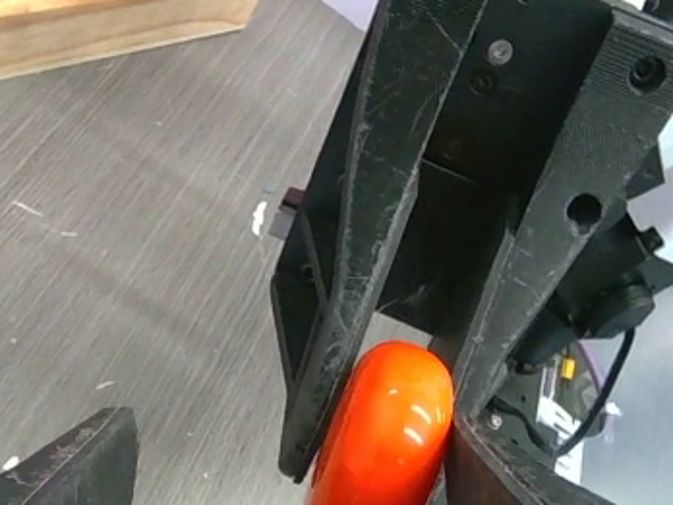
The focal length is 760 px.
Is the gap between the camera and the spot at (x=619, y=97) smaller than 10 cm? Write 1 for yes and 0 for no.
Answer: 0
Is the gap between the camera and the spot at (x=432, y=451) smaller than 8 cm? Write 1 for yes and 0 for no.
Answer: 0
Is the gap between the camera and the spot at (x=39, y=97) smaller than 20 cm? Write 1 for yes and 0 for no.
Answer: 0
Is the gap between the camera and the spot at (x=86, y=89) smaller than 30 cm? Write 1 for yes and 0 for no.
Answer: 0
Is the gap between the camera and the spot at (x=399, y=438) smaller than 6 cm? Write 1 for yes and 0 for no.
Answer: 0
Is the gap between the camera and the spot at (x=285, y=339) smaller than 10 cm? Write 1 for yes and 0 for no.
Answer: 0
